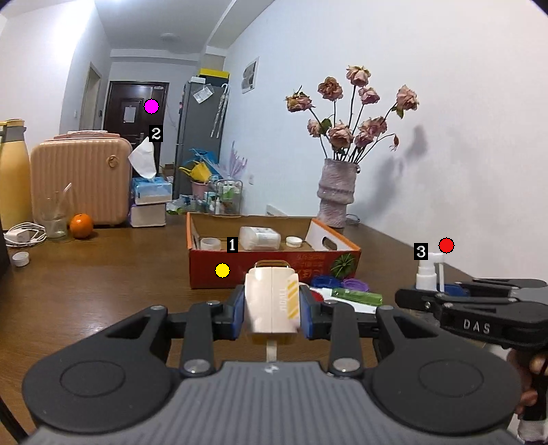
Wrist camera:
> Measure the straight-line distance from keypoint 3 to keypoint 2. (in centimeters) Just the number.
485
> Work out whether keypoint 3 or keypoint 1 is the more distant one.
keypoint 3
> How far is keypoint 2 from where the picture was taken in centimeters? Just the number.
392
